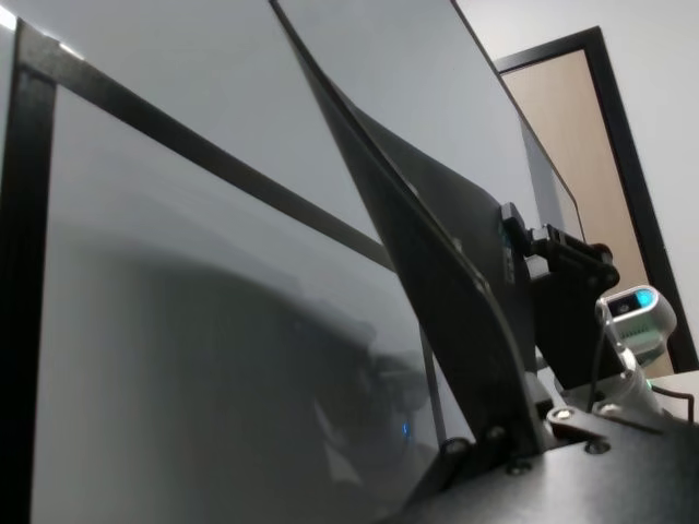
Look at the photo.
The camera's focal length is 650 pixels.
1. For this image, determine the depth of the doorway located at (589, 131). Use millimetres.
1821 millimetres.
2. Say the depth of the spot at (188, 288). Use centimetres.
25.2 centimetres.
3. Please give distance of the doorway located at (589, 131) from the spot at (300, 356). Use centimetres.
170.7 centimetres.
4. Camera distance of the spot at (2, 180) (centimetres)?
19.4 centimetres.
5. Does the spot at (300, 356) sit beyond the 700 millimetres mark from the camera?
No.
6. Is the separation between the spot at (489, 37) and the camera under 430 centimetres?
Yes.
